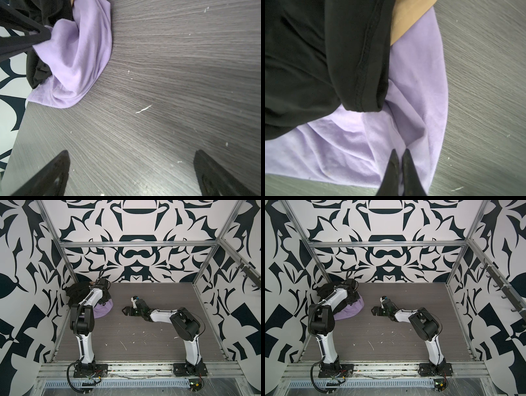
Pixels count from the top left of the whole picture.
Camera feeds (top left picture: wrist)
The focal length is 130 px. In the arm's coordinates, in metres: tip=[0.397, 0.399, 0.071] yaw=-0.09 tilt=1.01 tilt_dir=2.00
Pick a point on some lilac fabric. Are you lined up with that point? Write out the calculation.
Lilac fabric: pixel (87, 46)
Spot straight below the gripper: (162, 149)
Gap right in the picture: about -0.094 m
Gap up in the picture: about 0.133 m
Picture right, in the arm's axes = (cos(yaw), sin(yaw)) = (cos(-0.09), sin(-0.09)) = (0.996, -0.090)
Picture up, in the arm's axes = (-sin(yaw), cos(yaw)) = (0.090, 0.996)
Move = gap right * picture right + gap up * picture up = -0.094 * (0.996, -0.090) + 0.133 * (0.090, 0.996) = (-0.082, 0.141) m
Target = tip + move = (0.397, 0.399) + (-0.082, 0.141) = (0.315, 0.540) m
Distance to move = sqrt((-0.082)^2 + 0.141^2) = 0.163 m
Lined up (within 0.02 m)? 0.163 >= 0.02, so no
